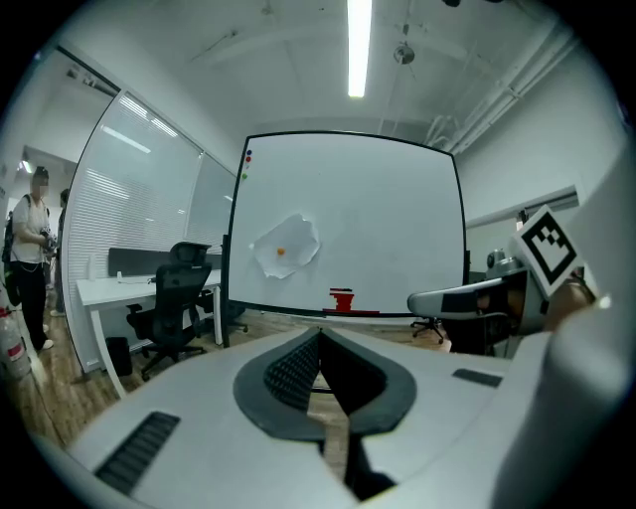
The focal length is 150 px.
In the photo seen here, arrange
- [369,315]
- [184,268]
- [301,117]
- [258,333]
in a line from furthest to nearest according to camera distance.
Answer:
[301,117], [258,333], [184,268], [369,315]

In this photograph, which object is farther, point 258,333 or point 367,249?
point 258,333

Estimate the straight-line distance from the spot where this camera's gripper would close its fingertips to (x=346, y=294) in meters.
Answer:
0.533

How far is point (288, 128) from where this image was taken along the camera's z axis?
97.47 inches

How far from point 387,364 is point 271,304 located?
0.646 metres

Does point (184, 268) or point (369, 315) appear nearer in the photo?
point (369, 315)

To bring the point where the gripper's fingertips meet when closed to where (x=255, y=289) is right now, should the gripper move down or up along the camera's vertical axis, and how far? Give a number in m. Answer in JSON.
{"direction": "down", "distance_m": 0.106}

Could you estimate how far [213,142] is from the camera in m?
1.628

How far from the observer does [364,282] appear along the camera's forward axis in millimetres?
618

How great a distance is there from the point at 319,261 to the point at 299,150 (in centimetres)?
55.9

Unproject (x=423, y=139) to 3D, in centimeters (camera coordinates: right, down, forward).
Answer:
(205.6, -225.1, 214.8)

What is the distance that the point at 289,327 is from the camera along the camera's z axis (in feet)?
6.948

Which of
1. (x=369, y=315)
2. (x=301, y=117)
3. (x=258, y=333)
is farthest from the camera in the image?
(x=301, y=117)

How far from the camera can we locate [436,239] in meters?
0.613

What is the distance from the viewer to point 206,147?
5.034ft

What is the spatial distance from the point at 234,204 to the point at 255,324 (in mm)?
2015

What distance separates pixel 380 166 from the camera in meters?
0.638

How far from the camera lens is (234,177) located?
2.217 m

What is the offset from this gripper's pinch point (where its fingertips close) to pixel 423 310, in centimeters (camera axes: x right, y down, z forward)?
(10.6, 0.8, 2.8)

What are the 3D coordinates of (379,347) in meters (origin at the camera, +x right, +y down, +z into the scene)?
(0.033, 0.051, 0.071)

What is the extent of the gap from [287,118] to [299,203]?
3099 millimetres

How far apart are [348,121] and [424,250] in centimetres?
299.9

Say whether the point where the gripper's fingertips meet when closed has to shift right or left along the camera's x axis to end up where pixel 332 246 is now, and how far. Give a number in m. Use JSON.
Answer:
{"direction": "right", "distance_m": 0.050}

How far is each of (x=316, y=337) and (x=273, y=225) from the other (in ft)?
2.006

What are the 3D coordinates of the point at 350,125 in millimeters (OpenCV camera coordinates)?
(597, -2437, 2294)

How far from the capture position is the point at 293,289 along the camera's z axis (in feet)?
2.060
